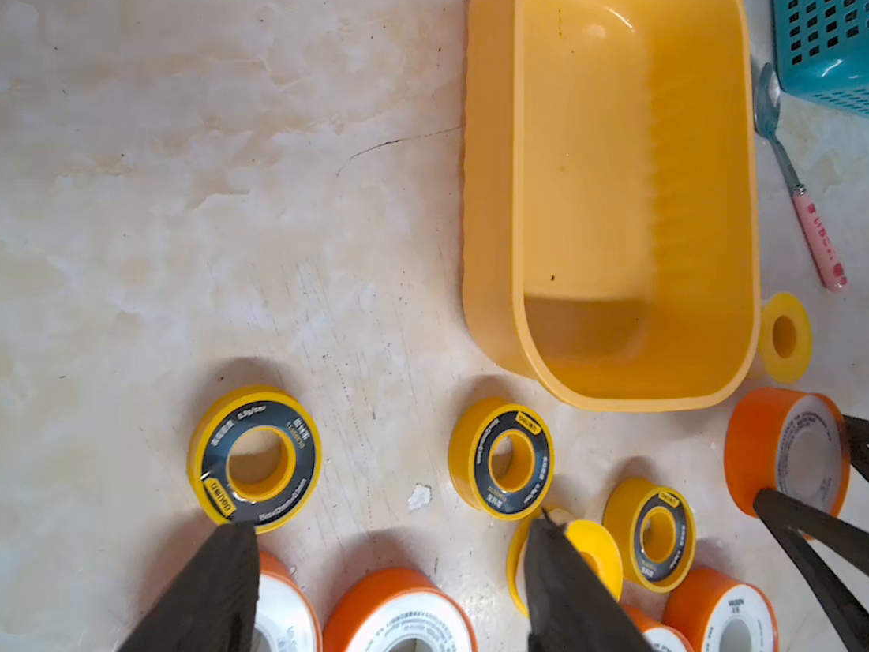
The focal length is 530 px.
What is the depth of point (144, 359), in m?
0.222
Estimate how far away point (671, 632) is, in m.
0.292
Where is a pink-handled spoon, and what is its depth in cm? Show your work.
Pixel: (770, 87)
Edges: (758, 82), (832, 291)
Apparent span = √((832 - 758)² + (291 - 82)²) = 222 px
Actual span ≈ 15.9 cm
Depth = focal length × actual span / apparent span = 530 × 15.9 / 222 = 38.0 cm
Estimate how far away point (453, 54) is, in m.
0.295
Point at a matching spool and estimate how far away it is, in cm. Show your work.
Pixel: (496, 425)
Edges: (450, 442), (552, 476)
Apparent span = √((552 - 450)² + (476 - 442)²) = 108 px
Actual span ≈ 5.8 cm
Depth = focal length × actual span / apparent span = 530 × 5.8 / 108 = 28.5 cm
